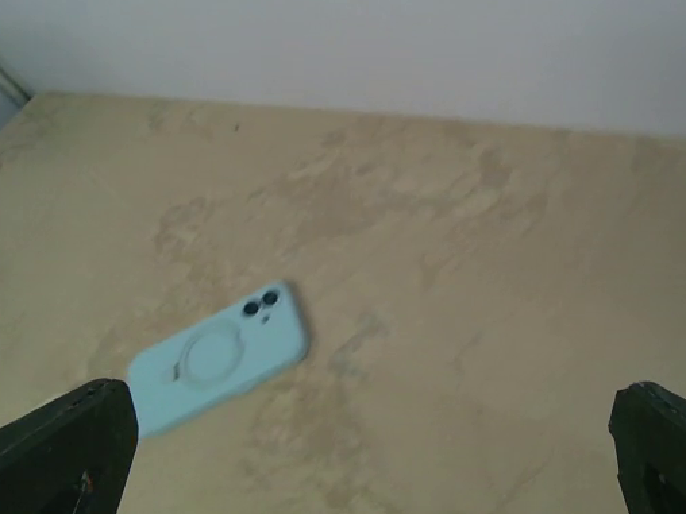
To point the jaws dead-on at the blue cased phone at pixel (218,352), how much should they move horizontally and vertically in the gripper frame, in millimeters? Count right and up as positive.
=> (-125, -203)
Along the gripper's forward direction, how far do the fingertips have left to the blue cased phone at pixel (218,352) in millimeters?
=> 262
